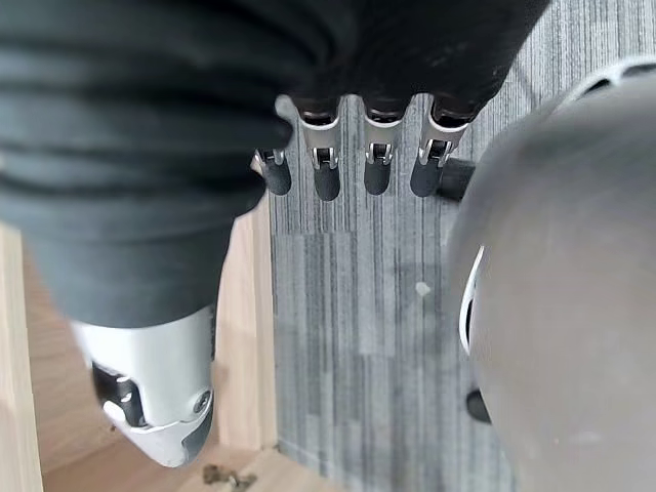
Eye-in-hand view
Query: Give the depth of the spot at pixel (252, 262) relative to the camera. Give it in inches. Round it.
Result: The spot at pixel (252, 262) sits about 28 in away.
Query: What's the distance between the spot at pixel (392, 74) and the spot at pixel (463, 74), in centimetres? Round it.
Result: Close to 2 cm.
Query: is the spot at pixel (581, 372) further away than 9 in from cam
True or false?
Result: False.
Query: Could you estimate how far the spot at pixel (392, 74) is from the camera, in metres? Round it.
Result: Maybe 0.07 m.
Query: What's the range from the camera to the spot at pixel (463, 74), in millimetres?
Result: I'd say 79 mm.
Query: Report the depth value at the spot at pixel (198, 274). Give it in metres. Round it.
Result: 0.06 m or so.
